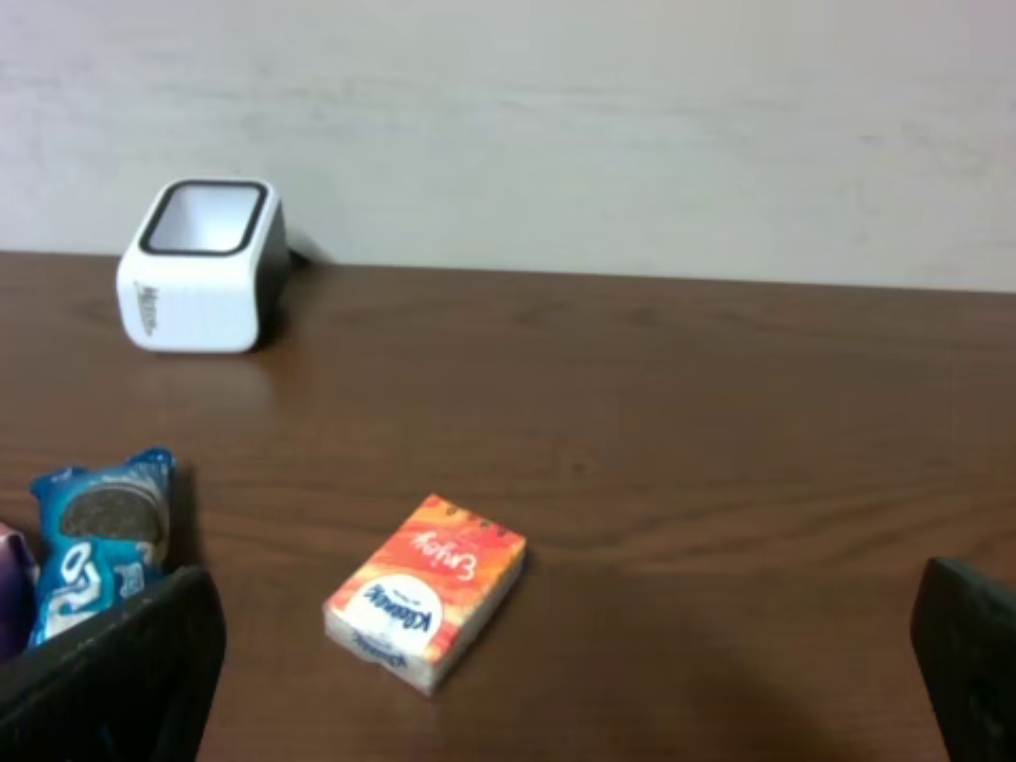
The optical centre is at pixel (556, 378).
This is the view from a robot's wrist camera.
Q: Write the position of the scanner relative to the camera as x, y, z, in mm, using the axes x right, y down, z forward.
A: (-220, -69, 427)
